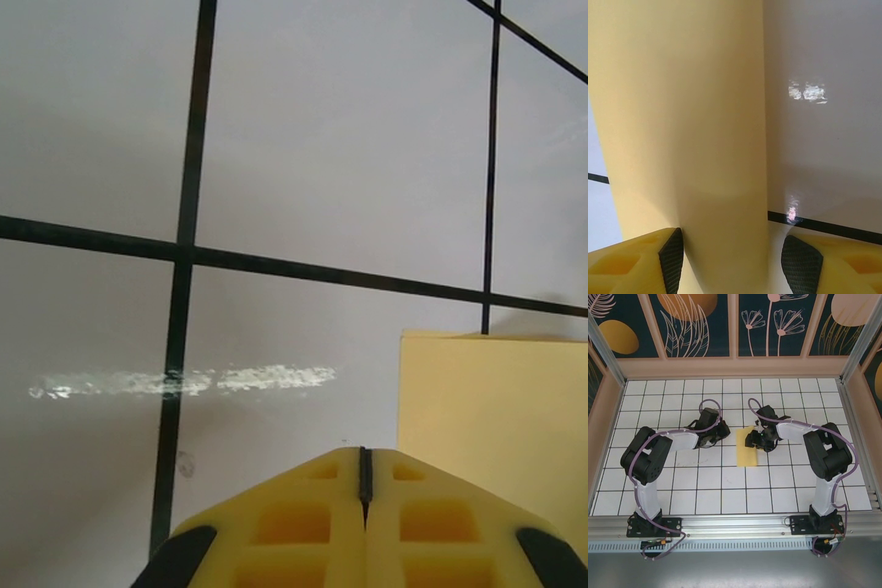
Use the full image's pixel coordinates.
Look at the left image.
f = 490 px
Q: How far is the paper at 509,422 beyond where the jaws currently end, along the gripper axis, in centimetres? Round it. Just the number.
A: 6
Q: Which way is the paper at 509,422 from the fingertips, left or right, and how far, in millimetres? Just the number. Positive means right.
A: 47
